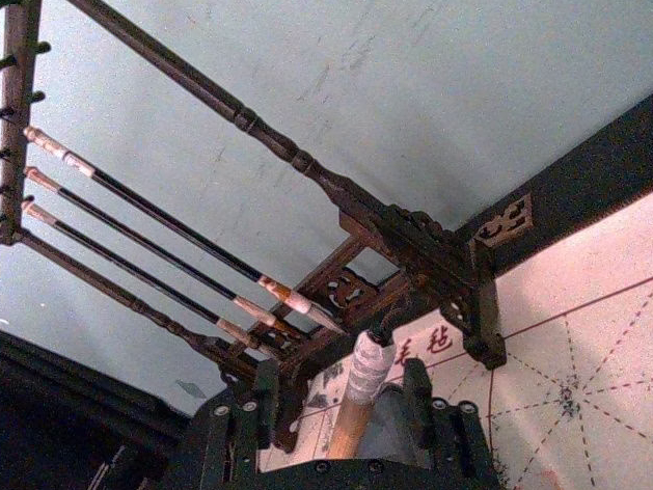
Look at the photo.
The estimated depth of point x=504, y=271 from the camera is 0.289 metres.
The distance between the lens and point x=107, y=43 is 0.346 metres.
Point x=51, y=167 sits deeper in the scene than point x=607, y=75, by 0.190 metres.
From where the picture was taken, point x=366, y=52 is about 0.299 metres away.
